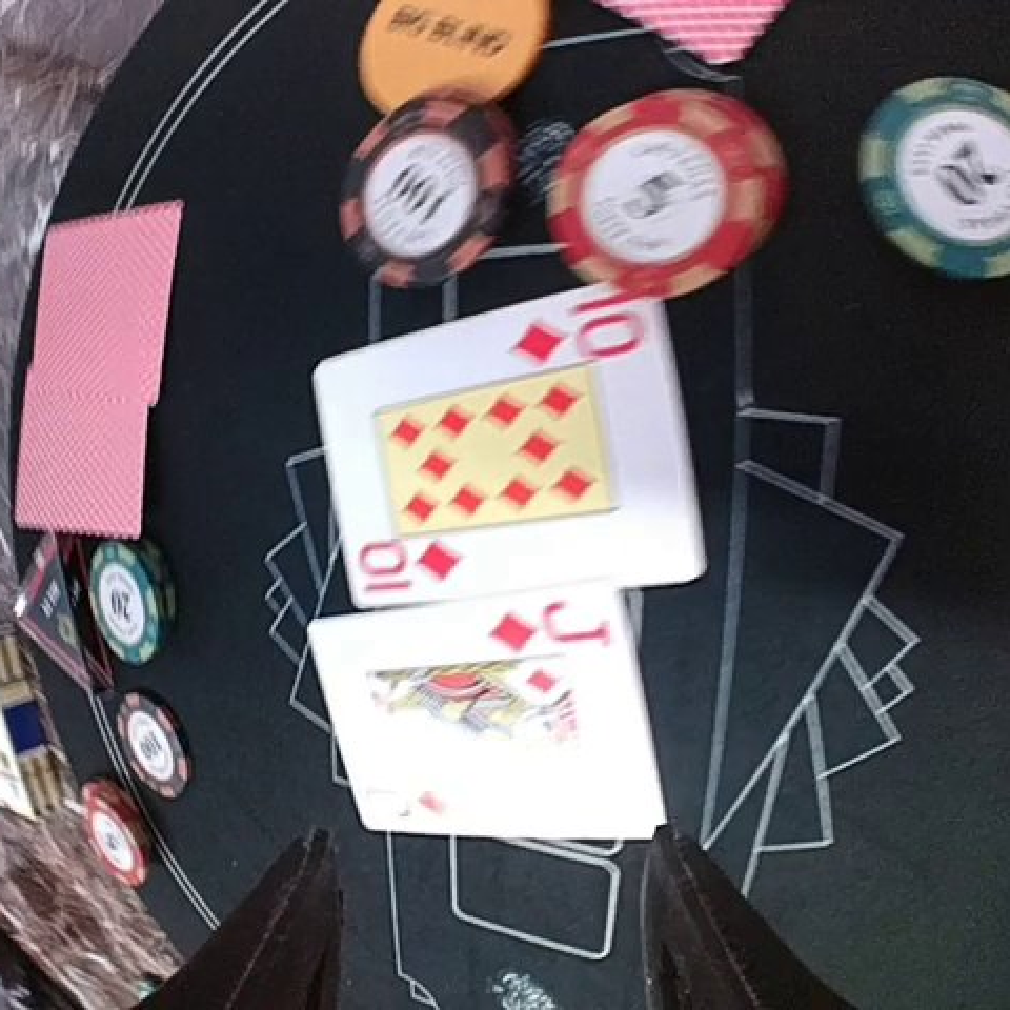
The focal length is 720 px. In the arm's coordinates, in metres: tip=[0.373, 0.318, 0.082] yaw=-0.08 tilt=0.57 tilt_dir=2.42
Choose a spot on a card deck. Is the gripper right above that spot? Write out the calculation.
Card deck: pixel (506, 447)
Where the gripper would land: (630, 709)
Offset right in the picture: about -0.030 m
Offset up in the picture: about 0.057 m
Picture right, in the arm's axes = (cos(yaw), sin(yaw)) = (cos(-0.08), sin(-0.08)) = (0.997, -0.080)
Picture up, in the arm's axes = (-sin(yaw), cos(yaw)) = (0.080, 0.997)
Move = offset right * picture right + offset up * picture up = -0.030 * (0.997, -0.080) + 0.057 * (0.080, 0.997) = (-0.025, 0.059) m
New position = tip + move = (0.373, 0.318) + (-0.025, 0.059) = (0.348, 0.377) m
Distance to move = sqrt((-0.025)^2 + 0.059^2) = 0.064 m
Lined up (within 0.02 m)? 0.064 >= 0.02, so no
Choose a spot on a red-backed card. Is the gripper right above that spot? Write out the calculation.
Red-backed card: pixel (104, 293)
Where the gripper would land: (630, 709)
Offset right in the picture: about -0.178 m
Offset up in the picture: about 0.111 m
Picture right, in the arm's axes = (cos(yaw), sin(yaw)) = (cos(-0.08), sin(-0.08)) = (0.997, -0.080)
Picture up, in the arm's axes = (-sin(yaw), cos(yaw)) = (0.080, 0.997)
Move = offset right * picture right + offset up * picture up = -0.178 * (0.997, -0.080) + 0.111 * (0.080, 0.997) = (-0.169, 0.125) m
New position = tip + move = (0.373, 0.318) + (-0.169, 0.125) = (0.204, 0.443) m
Distance to move = sqrt((-0.169)^2 + 0.125^2) = 0.210 m
Lined up (within 0.02 m)? 0.210 >= 0.02, so no
